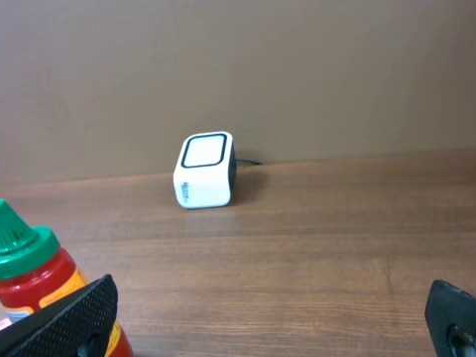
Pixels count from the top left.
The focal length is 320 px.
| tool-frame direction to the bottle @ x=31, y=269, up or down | Down |
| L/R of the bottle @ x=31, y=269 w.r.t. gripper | Left |
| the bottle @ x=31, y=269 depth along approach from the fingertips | 8 centimeters |
